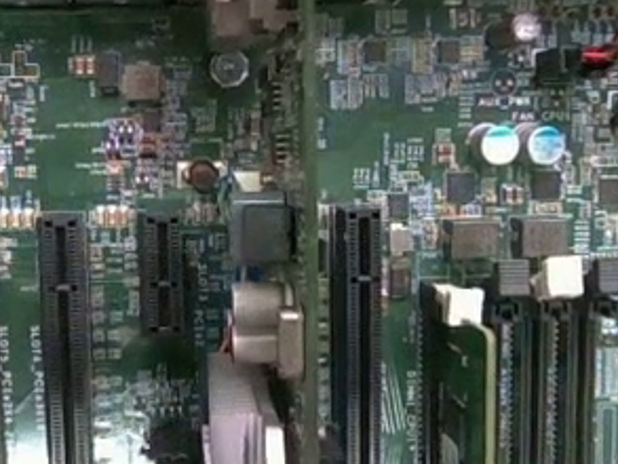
The photo places the green motherboard at column 53, row 102 at a depth of one hundred sixty-seven millimetres.
The depth of point column 79, row 361 is one hundred seventy-two millimetres.
The photo places point column 572, row 340 at a depth of one hundred eighty-seven millimetres.
The straight-line distance between the green motherboard at column 53, row 102 and point column 439, row 171 is eighty-three millimetres.
By my estimate, point column 448, row 380 is one hundred seventy-six millimetres from the camera.
